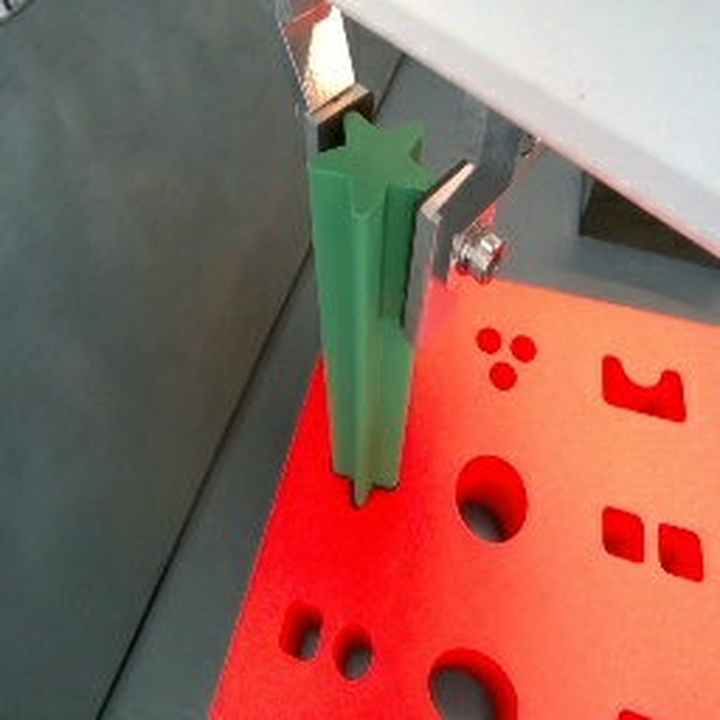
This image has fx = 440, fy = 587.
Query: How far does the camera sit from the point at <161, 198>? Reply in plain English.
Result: 11.4 inches.
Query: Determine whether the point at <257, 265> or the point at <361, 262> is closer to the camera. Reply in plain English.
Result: The point at <361, 262> sits closer.
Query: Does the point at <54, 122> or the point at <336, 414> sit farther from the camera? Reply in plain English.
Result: The point at <54, 122>.
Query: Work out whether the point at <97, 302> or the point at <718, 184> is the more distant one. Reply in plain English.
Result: the point at <97, 302>
